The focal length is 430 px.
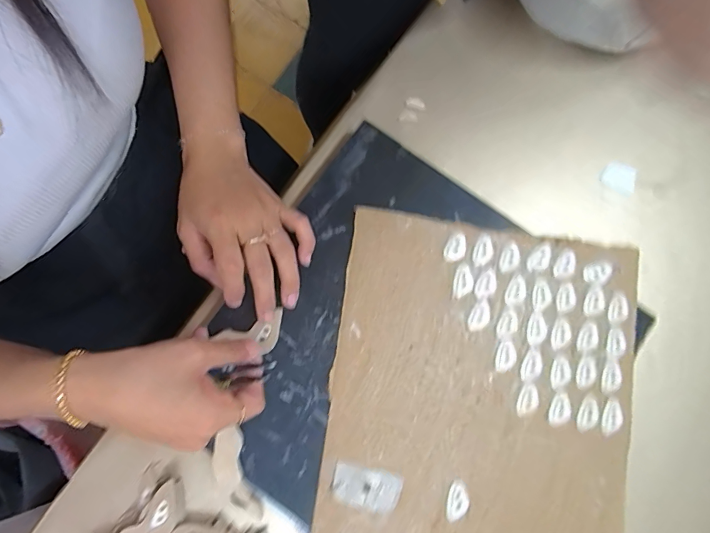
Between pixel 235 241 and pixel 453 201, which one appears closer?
pixel 235 241

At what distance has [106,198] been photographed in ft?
1.21

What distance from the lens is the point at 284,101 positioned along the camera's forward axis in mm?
1201

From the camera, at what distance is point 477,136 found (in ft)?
1.37

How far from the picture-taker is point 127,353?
26.7cm

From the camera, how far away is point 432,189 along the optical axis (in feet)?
1.25

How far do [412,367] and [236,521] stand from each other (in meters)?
0.19

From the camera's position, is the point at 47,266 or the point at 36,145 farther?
the point at 47,266

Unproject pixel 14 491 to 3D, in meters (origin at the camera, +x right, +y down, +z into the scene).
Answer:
(-0.639, 0.421, 0.751)

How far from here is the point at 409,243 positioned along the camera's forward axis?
36.8 cm

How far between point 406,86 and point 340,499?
367 millimetres

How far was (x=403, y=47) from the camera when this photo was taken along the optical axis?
41.9 cm

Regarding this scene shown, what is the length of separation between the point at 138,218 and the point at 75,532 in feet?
0.87

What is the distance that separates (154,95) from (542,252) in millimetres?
364

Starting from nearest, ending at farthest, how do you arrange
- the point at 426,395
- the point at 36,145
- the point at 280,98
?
the point at 36,145, the point at 426,395, the point at 280,98

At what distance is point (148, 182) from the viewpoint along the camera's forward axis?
0.39m

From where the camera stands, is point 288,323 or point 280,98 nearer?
point 288,323

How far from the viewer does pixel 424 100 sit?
42.0 cm

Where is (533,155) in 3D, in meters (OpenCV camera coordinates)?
(0.165, -0.104, 0.414)

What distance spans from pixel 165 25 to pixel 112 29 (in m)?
0.11

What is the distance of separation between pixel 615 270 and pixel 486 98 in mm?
196

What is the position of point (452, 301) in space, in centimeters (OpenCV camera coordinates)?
(8.0, 2.9, 36.3)

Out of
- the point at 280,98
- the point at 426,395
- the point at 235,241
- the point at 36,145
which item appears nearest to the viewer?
the point at 36,145
